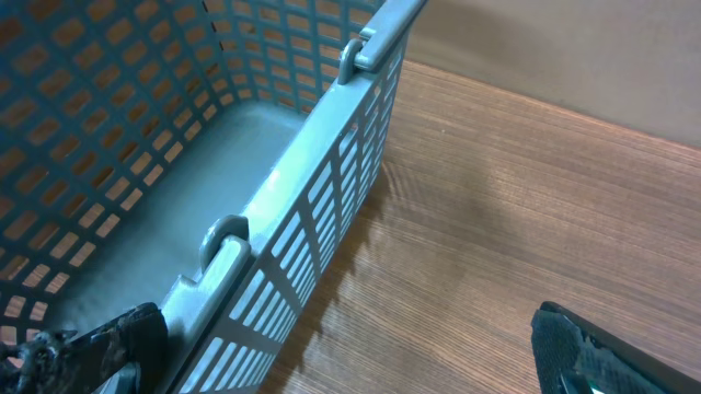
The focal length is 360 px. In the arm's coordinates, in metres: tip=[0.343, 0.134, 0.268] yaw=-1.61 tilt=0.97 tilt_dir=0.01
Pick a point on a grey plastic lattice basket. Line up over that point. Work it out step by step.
Grey plastic lattice basket: at (139, 78)
Going straight down, the gripper lands at: (368, 375)
Error right in the picture ≈ -0.222 m
Error up in the picture ≈ 0.258 m
Picture right, in the arm's axes = (cos(yaw), sin(yaw)) = (cos(-1.61), sin(-1.61)) = (-0.039, -0.999)
Picture up, in the arm's axes = (-sin(yaw), cos(yaw)) = (0.999, -0.039)
Move = error right × picture right + error up × picture up = -0.222 × (-0.039, -0.999) + 0.258 × (0.999, -0.039) = (0.266, 0.212) m
New position = tip + move = (0.343, 0.134) + (0.266, 0.212) = (0.609, 0.346) m
Distance to move = √(0.266² + 0.212²) = 0.340 m
Already lined up (within 0.02 m)? 0.340 ≥ 0.02, so no
